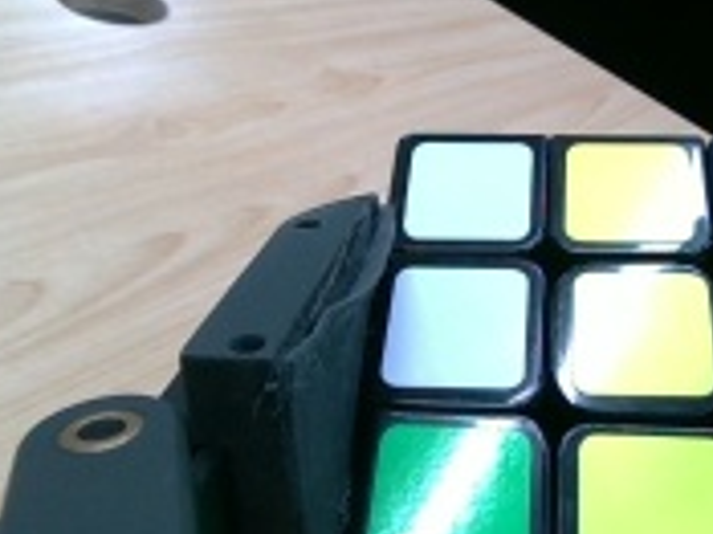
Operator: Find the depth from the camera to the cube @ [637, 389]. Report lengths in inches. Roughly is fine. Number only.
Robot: 3
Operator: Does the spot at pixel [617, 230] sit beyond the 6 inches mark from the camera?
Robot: No.
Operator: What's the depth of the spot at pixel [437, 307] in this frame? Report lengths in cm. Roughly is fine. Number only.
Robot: 10
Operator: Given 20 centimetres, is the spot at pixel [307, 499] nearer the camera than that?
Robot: Yes.
